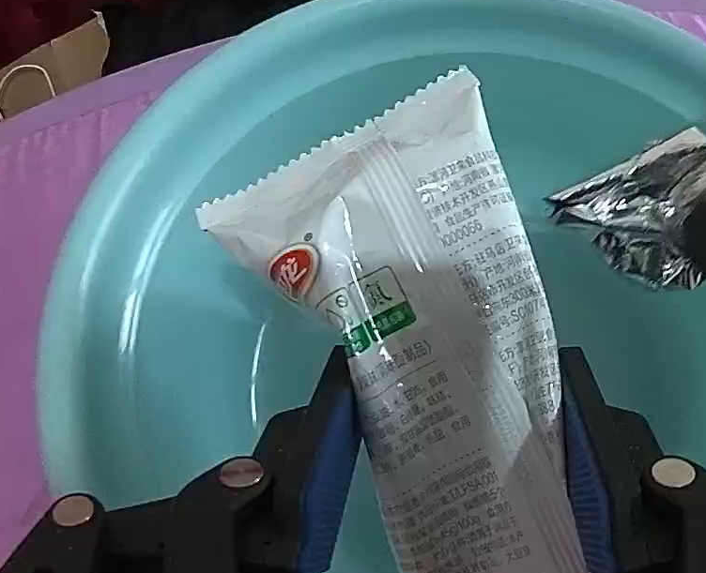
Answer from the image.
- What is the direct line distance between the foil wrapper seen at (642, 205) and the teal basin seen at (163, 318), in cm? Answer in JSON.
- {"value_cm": 14.7}
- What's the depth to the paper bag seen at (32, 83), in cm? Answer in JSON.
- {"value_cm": 69.2}
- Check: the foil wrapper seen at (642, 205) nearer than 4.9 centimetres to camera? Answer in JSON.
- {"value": false}
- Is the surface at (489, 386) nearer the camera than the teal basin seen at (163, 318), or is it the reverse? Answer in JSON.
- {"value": "surface at (489, 386)"}
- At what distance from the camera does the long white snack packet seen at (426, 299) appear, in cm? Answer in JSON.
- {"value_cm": 11.1}
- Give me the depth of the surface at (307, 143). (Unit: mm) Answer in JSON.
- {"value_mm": 216}
